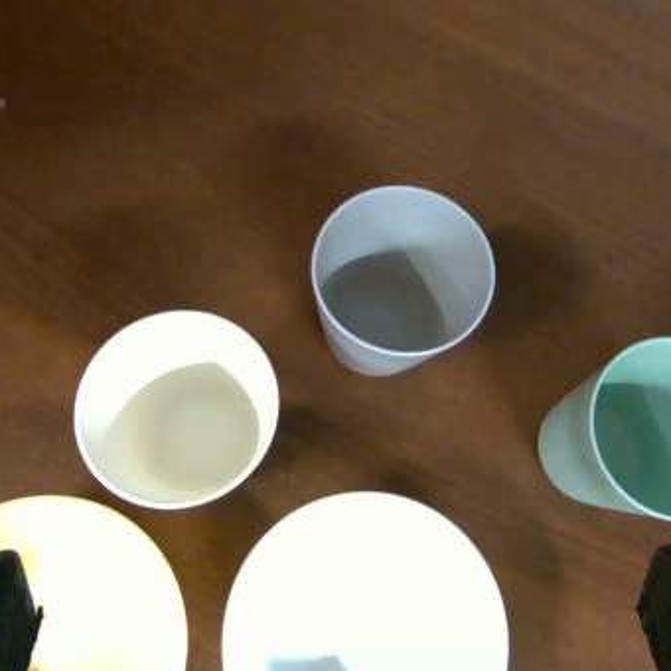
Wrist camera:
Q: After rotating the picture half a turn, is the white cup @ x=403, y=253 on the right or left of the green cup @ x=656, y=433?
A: right
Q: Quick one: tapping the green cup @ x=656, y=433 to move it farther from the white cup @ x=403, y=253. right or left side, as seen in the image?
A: left
